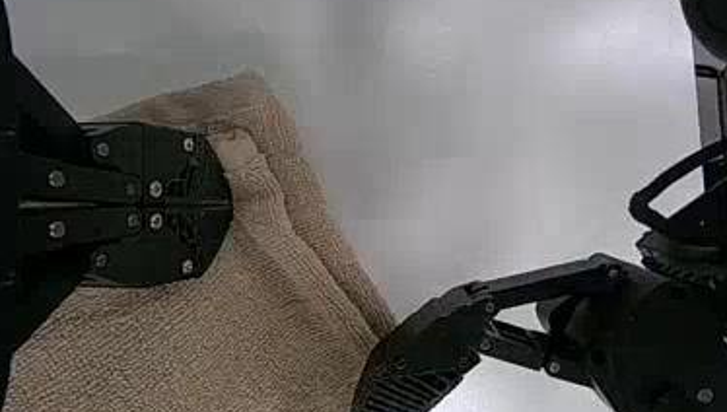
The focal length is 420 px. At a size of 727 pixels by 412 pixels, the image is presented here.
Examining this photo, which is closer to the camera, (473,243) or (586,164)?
(473,243)

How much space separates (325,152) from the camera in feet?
0.777

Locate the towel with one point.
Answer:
(195,358)

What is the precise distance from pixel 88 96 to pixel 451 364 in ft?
0.611

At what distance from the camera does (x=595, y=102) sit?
38.0cm

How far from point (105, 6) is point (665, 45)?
52.2 centimetres

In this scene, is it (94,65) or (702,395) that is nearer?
(702,395)

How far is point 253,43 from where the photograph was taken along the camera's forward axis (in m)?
0.215

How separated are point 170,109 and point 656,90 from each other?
0.479m

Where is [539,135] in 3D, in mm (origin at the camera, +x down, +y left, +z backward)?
(-57, -142, -337)

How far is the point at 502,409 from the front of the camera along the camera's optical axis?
32.0 cm

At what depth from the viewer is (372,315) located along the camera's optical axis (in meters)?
0.226

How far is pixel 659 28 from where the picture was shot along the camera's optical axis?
0.440m

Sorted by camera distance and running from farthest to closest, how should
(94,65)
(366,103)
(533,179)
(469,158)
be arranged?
(533,179), (469,158), (366,103), (94,65)

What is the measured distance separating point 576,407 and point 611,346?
281 mm

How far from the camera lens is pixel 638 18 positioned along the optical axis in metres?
0.417

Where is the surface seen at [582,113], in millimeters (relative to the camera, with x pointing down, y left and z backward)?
(-82, -194, -368)

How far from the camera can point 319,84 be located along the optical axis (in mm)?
235
